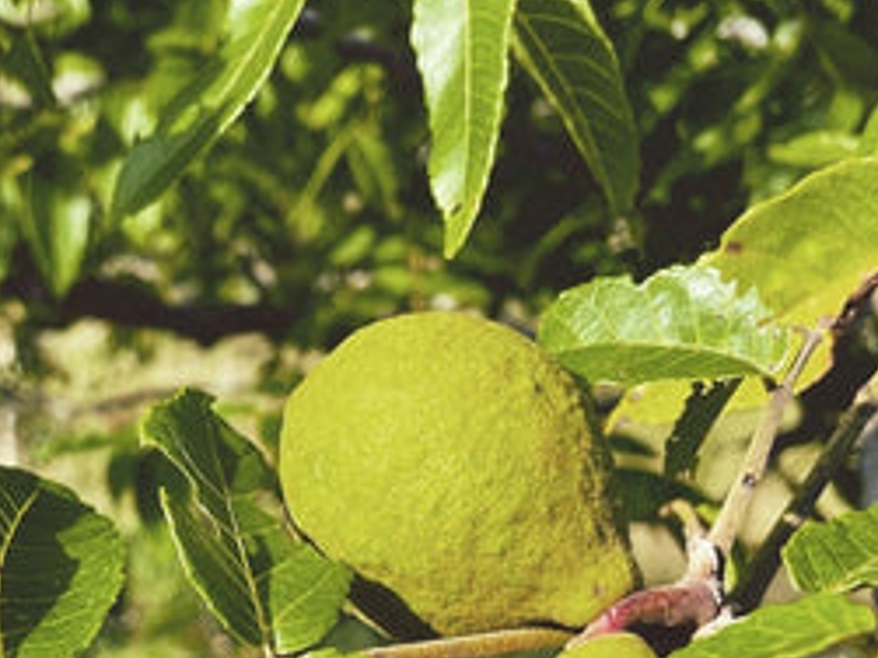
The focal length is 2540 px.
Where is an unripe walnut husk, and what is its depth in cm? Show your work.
Pixel: (456, 474)
Endpoints: (313, 369), (620, 596)
Span in pixels = √((620 − 313)² + (596 − 369)²) = 382 px
True span ≈ 5.9 cm
Distance from the camera = focal length × true span / span in pixels = 2540 × 5.9 / 382 = 39.2 cm
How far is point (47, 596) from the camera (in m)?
0.380
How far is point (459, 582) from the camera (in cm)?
39.6
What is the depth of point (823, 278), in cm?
41.8
